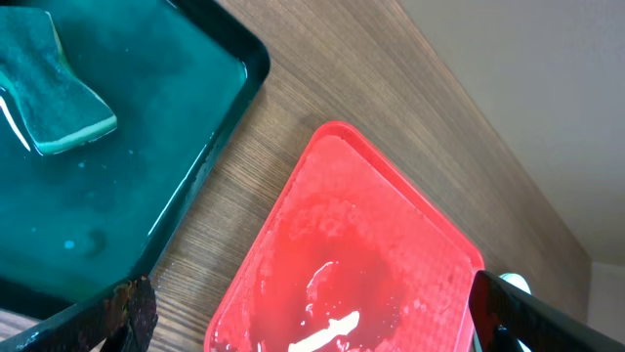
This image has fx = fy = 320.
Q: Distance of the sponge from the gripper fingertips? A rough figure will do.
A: 22 centimeters
